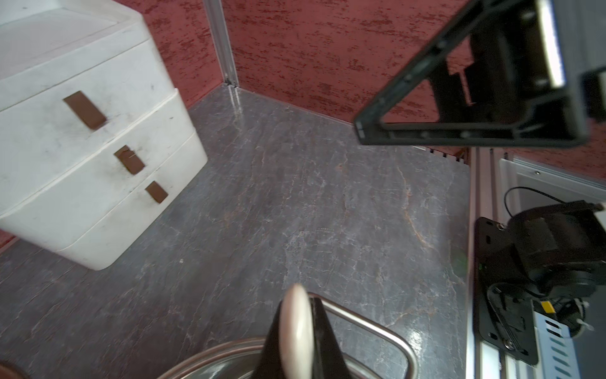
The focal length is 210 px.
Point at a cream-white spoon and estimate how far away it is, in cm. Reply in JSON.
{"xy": [295, 327], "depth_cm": 7.4}
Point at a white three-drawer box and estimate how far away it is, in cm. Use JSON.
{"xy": [82, 147], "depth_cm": 26.3}
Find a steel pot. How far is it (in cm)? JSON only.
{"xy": [213, 357], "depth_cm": 14.7}
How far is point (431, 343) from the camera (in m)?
0.294
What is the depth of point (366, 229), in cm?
38.9
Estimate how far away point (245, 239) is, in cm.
37.5
